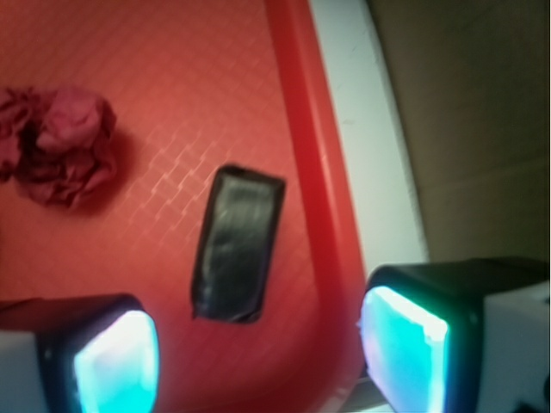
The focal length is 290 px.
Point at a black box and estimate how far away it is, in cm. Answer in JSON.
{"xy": [239, 244], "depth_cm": 8.3}
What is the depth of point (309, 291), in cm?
12.5
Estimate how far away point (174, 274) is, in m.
0.12
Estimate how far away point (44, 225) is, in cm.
11.3
